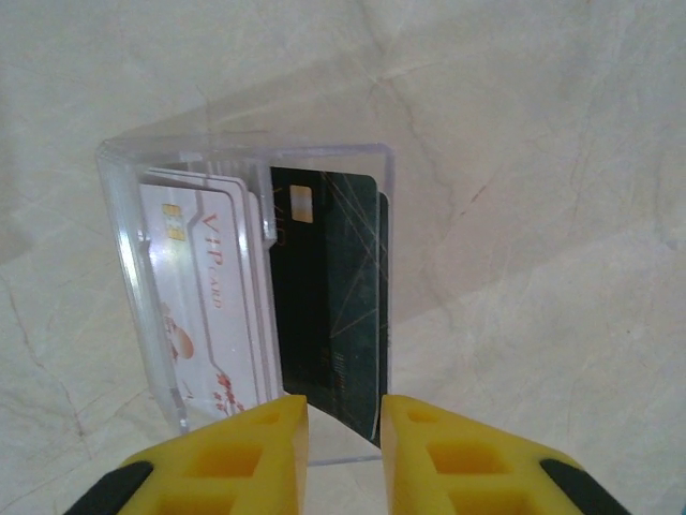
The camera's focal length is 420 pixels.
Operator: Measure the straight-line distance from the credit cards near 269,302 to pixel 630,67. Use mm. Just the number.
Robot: 197
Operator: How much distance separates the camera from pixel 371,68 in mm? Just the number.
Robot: 160
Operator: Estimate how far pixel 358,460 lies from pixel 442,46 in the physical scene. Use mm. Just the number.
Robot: 204
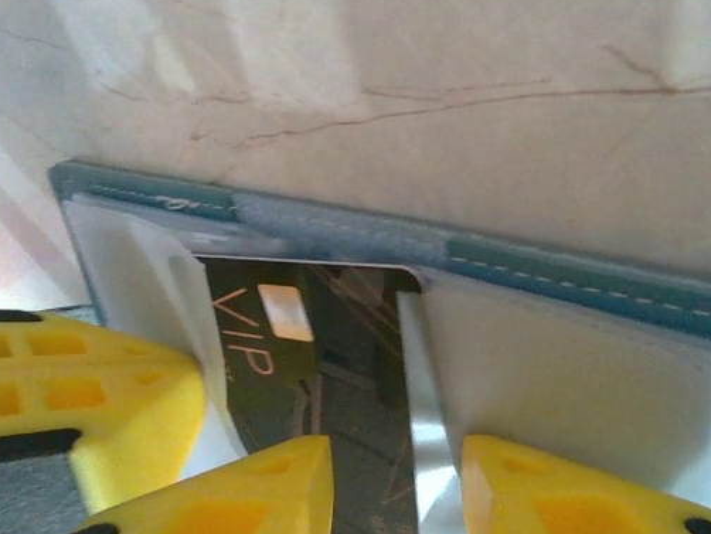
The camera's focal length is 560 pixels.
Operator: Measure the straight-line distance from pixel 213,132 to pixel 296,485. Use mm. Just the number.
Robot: 60
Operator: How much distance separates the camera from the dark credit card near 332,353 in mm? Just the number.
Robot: 98
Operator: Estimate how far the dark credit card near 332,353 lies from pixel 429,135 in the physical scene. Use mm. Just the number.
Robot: 43
